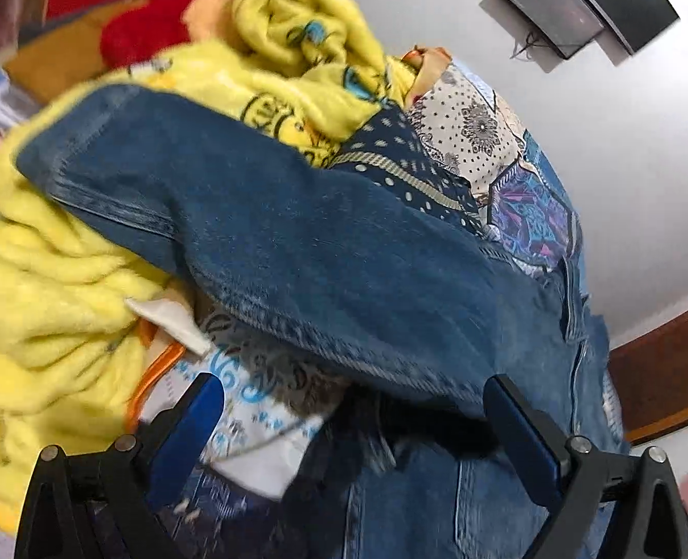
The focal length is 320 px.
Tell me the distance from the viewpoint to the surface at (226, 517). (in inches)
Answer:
4.7 inches, roughly.
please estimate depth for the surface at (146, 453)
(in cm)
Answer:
The surface at (146, 453) sits about 6.2 centimetres away.
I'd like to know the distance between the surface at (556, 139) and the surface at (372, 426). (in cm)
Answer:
roughly 156.6 centimetres
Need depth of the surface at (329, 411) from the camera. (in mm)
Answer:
Approximately 159 millimetres.
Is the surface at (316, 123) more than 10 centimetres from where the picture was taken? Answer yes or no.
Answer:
yes
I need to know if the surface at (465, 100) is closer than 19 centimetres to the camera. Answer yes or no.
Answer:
no
